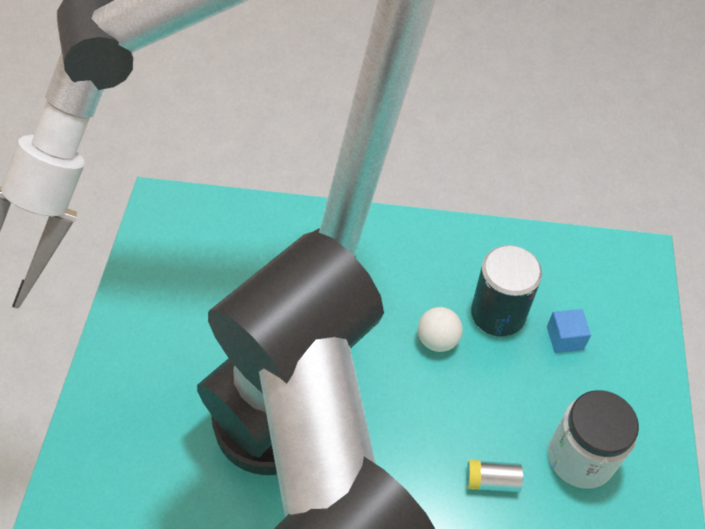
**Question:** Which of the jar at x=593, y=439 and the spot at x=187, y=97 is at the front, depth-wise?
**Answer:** The jar at x=593, y=439

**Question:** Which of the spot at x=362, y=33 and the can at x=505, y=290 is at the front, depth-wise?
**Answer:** The can at x=505, y=290

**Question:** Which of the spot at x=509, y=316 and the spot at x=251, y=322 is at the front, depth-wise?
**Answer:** The spot at x=251, y=322

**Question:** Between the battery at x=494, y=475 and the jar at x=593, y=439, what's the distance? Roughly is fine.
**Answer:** Approximately 12 cm

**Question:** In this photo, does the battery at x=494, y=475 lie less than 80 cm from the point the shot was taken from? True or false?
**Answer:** False

